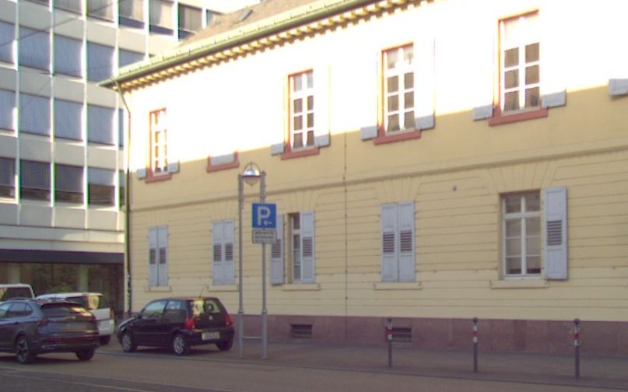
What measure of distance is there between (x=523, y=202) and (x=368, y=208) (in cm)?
452

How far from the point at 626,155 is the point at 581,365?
15.0 feet

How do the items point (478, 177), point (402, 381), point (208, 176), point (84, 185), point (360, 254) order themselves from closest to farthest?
point (402, 381) < point (478, 177) < point (360, 254) < point (208, 176) < point (84, 185)

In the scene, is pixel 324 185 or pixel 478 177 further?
pixel 324 185

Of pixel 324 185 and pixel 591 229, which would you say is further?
pixel 324 185

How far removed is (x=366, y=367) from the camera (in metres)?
15.6

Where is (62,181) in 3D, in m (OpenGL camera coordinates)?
(-12.75, 0.61, -41.01)

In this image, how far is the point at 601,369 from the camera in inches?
543

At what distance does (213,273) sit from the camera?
25135 mm

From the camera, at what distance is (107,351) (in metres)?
18.0

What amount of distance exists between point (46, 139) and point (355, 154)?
24385 millimetres

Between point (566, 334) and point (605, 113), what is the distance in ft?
15.5

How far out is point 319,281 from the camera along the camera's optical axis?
21.9m

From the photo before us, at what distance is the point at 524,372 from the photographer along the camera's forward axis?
13.6m

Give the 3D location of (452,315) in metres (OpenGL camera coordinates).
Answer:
(3.41, -2.85, -18.71)

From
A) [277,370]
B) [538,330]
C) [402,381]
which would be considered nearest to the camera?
[402,381]

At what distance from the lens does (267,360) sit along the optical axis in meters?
18.0

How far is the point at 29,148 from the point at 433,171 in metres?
26.7

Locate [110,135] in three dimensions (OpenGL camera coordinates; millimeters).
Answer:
(-10764, 3030, -43043)

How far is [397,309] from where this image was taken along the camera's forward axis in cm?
1987

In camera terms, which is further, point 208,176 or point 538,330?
point 208,176

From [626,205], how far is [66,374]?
476 inches

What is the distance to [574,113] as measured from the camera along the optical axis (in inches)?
669
